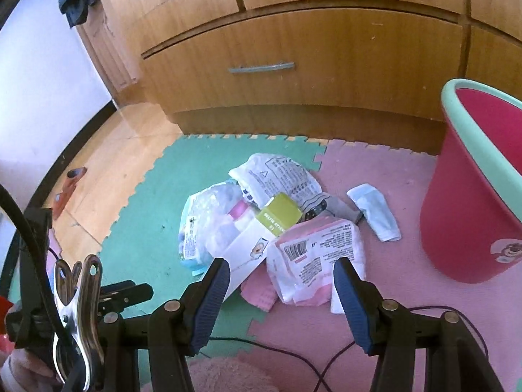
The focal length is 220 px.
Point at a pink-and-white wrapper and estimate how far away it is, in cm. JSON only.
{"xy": [314, 258], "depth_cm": 29.8}
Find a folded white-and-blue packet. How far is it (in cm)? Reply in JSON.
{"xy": [374, 211], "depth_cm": 36.0}
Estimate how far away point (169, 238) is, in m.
0.452
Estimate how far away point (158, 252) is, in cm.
43.5
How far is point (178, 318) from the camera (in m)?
0.069
